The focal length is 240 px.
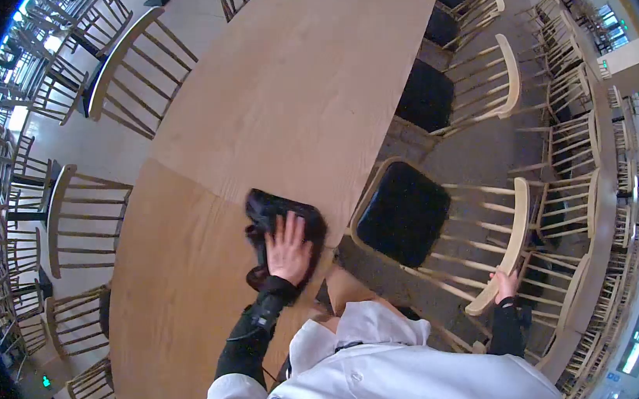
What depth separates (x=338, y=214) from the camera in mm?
581

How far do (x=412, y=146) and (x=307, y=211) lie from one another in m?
0.631

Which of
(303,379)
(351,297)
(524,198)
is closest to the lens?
(303,379)

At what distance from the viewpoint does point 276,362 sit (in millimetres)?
539

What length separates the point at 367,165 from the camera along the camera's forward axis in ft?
1.957

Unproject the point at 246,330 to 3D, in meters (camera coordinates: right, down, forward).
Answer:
(-0.131, 0.229, 0.363)

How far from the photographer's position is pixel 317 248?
22.61 inches

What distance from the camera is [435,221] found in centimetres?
92.3

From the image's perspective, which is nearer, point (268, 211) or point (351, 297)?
point (268, 211)

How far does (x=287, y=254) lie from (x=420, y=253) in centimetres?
62.6

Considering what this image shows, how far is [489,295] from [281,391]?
23.47 inches

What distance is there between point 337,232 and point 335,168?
158 millimetres

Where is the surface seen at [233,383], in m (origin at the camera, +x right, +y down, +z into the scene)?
(-0.125, 0.258, 0.247)

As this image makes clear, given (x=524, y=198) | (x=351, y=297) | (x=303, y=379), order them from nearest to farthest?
(x=303, y=379)
(x=524, y=198)
(x=351, y=297)

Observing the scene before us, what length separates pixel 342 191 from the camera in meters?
0.586

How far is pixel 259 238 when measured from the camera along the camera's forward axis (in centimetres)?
56.0

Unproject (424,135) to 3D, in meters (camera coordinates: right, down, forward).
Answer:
(0.462, -0.283, 0.962)

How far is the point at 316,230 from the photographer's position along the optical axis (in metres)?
0.576

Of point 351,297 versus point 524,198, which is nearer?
point 524,198

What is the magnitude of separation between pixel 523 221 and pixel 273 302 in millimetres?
721

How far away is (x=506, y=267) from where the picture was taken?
52.6 centimetres

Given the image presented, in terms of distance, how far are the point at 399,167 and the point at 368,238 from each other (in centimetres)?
32.1
